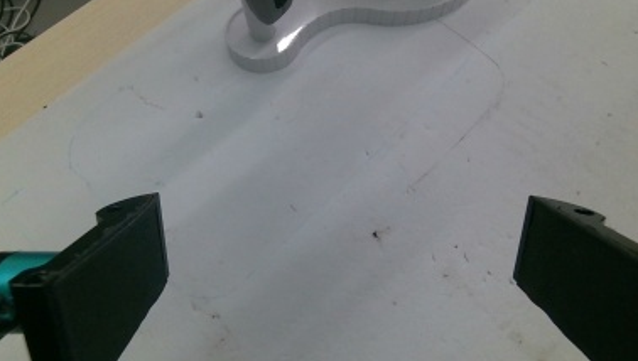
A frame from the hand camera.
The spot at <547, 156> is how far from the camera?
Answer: Somewhere near 0.263 m.
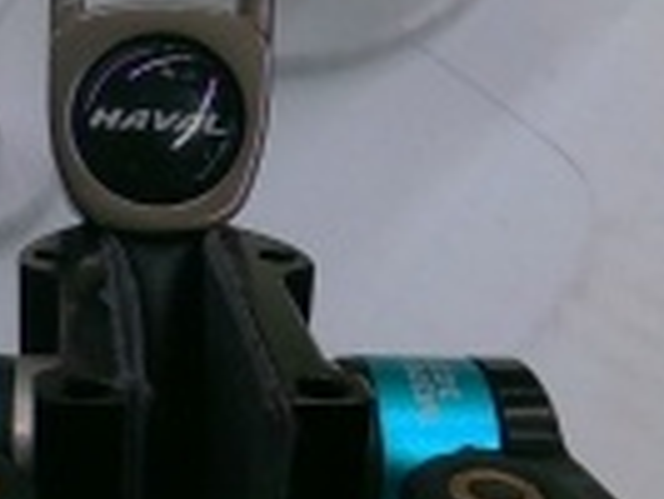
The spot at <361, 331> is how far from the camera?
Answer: Somewhere near 0.329 m.
